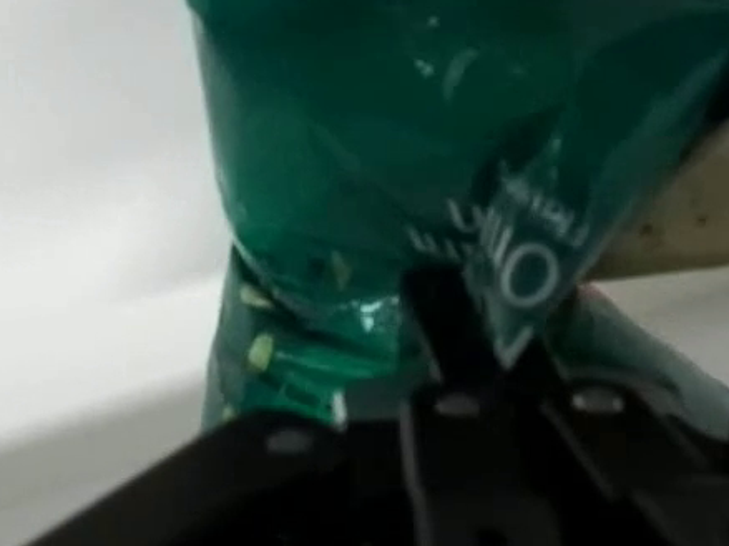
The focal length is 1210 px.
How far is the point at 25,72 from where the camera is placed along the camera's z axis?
0.21 m

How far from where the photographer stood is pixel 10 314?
1.014ft

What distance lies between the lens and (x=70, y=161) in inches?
9.71

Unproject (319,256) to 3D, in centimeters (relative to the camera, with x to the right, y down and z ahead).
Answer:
(-0.6, -0.2, 15.9)

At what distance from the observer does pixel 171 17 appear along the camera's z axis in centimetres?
21.1

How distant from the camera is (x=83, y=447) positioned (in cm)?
42.4

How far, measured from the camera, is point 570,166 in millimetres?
146

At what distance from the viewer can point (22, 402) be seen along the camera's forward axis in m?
0.37

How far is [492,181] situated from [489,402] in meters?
0.04

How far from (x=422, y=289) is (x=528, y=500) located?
0.168 ft

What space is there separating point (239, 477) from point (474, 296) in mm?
47

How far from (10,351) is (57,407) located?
0.181 ft

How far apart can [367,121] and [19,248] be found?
0.15 meters

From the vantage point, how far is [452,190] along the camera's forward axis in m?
0.15

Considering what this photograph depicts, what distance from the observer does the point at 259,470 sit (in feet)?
0.38

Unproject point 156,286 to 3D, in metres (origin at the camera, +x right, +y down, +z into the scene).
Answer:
(-0.054, 0.003, 0.312)

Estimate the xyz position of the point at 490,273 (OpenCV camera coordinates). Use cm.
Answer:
(1.5, 0.0, 14.8)
